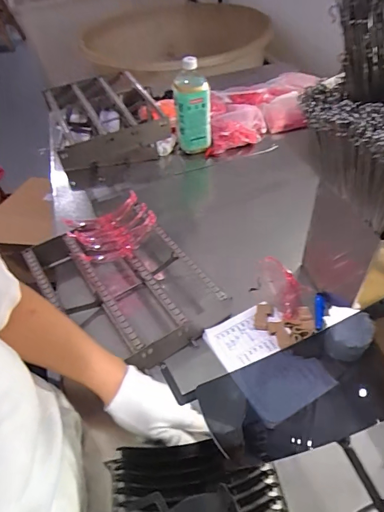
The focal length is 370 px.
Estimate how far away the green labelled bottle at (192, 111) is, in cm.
93.6
